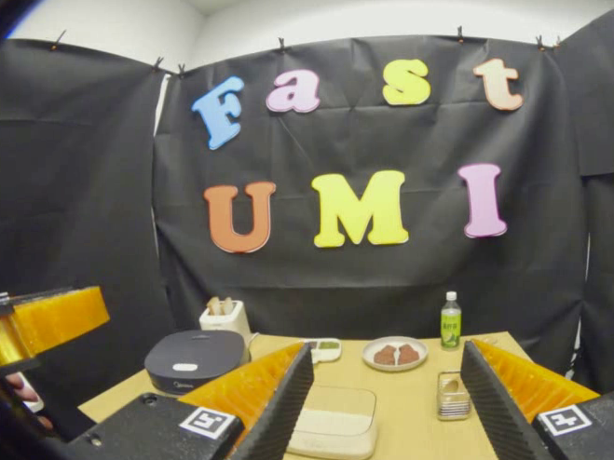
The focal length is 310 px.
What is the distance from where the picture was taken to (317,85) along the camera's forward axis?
115.9 centimetres

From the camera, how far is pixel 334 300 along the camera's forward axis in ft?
3.71

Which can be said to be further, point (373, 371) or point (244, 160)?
point (244, 160)

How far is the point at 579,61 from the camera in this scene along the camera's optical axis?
663mm

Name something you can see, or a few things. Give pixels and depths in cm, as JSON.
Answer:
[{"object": "chopstick holder", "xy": [225, 317], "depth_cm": 90.0}, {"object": "plate", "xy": [394, 354], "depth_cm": 81.7}, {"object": "green bottle", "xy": [450, 320], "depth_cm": 78.6}, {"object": "rice cooker", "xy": [193, 359], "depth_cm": 54.6}]

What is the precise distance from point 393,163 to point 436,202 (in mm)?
242

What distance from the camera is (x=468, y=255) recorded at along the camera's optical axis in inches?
39.36

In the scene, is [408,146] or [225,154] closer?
[408,146]

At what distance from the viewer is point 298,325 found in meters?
1.16

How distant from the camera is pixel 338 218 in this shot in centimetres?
114.8

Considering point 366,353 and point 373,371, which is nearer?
point 373,371

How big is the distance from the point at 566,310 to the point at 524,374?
4.270 ft

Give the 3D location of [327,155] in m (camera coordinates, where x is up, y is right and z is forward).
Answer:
(0.334, 0.073, 1.157)

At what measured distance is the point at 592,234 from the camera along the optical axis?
2.543 ft

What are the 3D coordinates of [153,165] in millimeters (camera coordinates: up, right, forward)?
(322, -720, 1207)

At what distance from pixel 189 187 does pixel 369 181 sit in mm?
774

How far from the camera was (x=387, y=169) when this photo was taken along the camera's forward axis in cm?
110.5

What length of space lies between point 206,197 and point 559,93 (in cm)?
166.2
